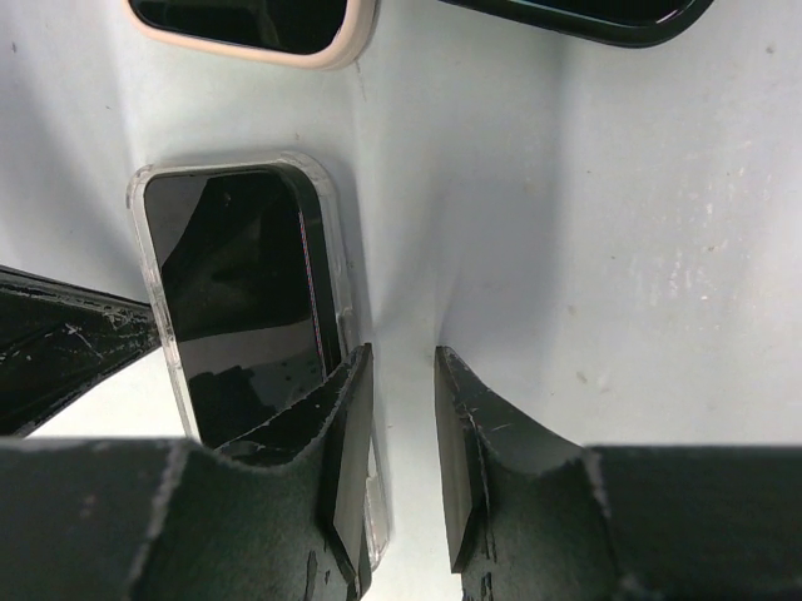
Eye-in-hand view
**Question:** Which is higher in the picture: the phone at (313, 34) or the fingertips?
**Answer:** the phone at (313, 34)

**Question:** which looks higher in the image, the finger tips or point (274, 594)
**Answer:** the finger tips

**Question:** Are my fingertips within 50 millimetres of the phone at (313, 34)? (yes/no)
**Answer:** no

